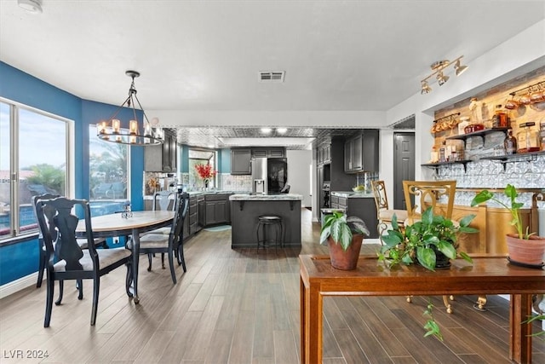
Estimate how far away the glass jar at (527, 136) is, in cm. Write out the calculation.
Endpoints: (528, 121), (528, 151)
Real size: about 28.7 cm
Size in the image = 151 - 121 = 30 px
Focal length: about 260 px
Depth = focal length * real size / size in the image = 260 * 28.7 / 30 = 248.7 cm
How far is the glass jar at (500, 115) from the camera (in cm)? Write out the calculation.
Endpoints: (500, 104), (500, 127)
Real size: about 24.3 cm
Size in the image = 127 - 104 = 23 px
Depth = focal length * real size / size in the image = 260 * 24.3 / 23 = 274.7 cm
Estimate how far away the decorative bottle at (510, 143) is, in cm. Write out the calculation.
Endpoints: (510, 128), (510, 154)
Real size: about 25.7 cm
Size in the image = 154 - 128 = 26 px
Depth = focal length * real size / size in the image = 260 * 25.7 / 26 = 257.0 cm
